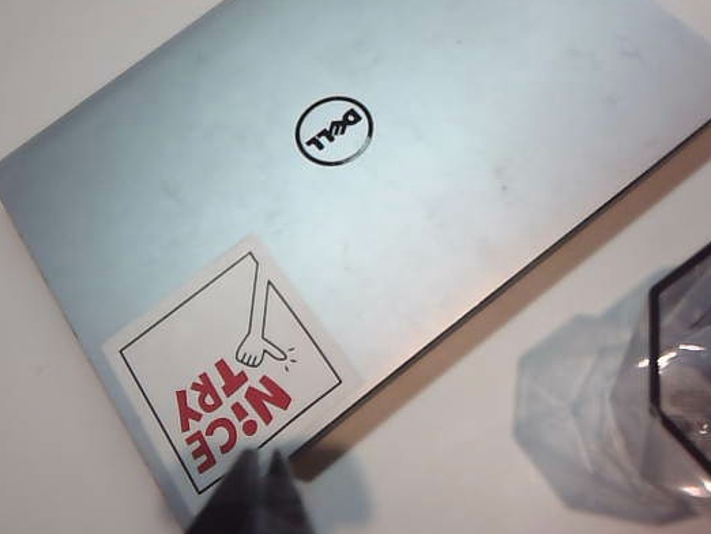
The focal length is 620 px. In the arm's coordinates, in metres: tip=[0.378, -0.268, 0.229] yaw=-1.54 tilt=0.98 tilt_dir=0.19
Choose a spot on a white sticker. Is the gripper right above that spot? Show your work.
White sticker: pixel (233, 367)
Going straight down, the gripper lands at: (403, 510)
Offset right in the image: about -0.071 m
Offset up in the image: about 0.057 m
Image right, in the arm's axes = (cos(yaw), sin(yaw)) = (cos(-1.54), sin(-1.54)) = (0.031, -1.000)
Image up, in the arm's axes = (-sin(yaw), cos(yaw)) = (1.000, 0.031)
Move = offset right * image right + offset up * image up = -0.071 * (0.031, -1.000) + 0.057 * (1.000, 0.031) = (0.055, 0.073) m
Goal = tip + move = (0.378, -0.268) + (0.055, 0.073) = (0.433, -0.195) m
Distance to move = sqrt(0.055^2 + 0.073^2) = 0.091 m
Lined up (within 0.02 m)? 0.091 >= 0.02, so no
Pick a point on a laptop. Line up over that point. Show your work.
Laptop: pixel (421, 87)
Going straight down, the gripper lands at: (403, 510)
Offset right in the image: about 0.021 m
Offset up in the image: about 0.193 m
Image right, in the arm's axes = (cos(yaw), sin(yaw)) = (cos(-1.54), sin(-1.54)) = (0.031, -1.000)
Image up, in the arm's axes = (-sin(yaw), cos(yaw)) = (1.000, 0.031)
Move = offset right * image right + offset up * image up = 0.021 * (0.031, -1.000) + 0.193 * (1.000, 0.031) = (0.194, -0.015) m
Goal = tip + move = (0.378, -0.268) + (0.194, -0.015) = (0.572, -0.283) m
Distance to move = sqrt(0.194^2 + (-0.015)^2) = 0.195 m
Lined up before moving (within 0.02 m)? 0.195 >= 0.02, so no
